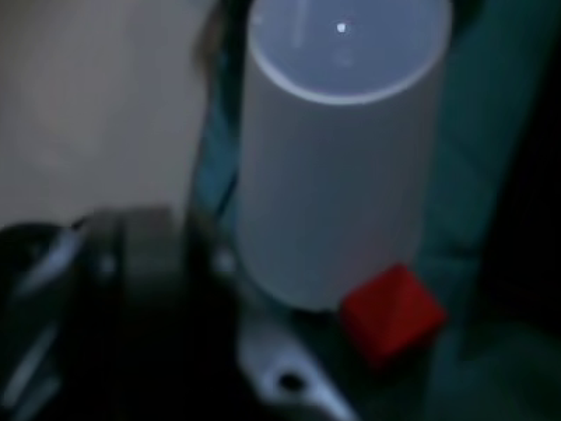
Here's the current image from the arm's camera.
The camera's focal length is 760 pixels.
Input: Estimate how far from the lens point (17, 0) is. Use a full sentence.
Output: Point (17, 0) is at a depth of 16.8in.
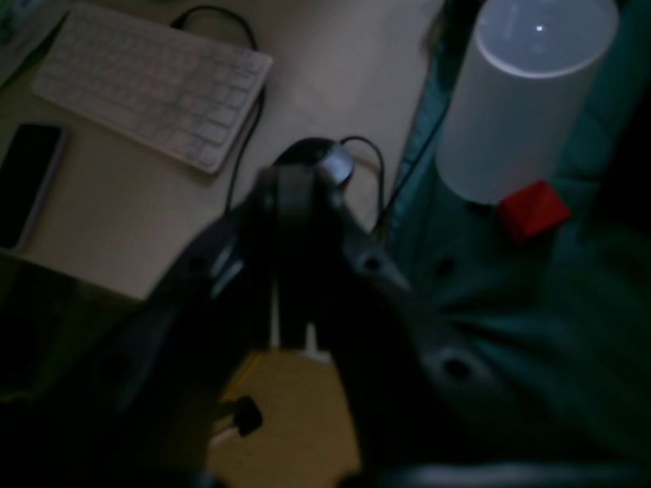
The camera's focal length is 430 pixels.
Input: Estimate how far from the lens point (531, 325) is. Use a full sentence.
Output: Point (531, 325) is at a depth of 11.3in.
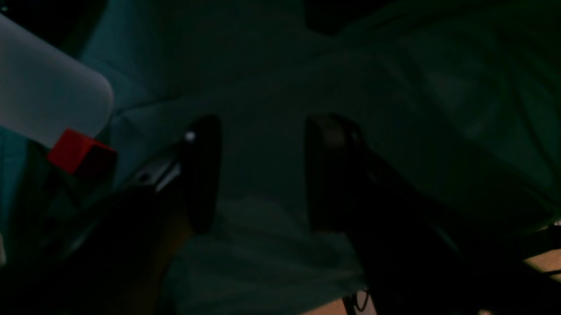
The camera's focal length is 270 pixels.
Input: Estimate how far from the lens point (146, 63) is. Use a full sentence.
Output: Point (146, 63) is at a depth of 10.4in.
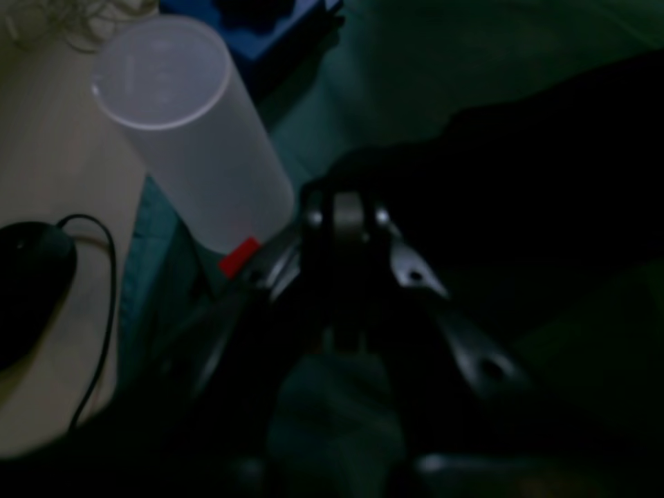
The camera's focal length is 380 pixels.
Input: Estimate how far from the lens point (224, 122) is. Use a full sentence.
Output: Point (224, 122) is at a depth of 7.0in.
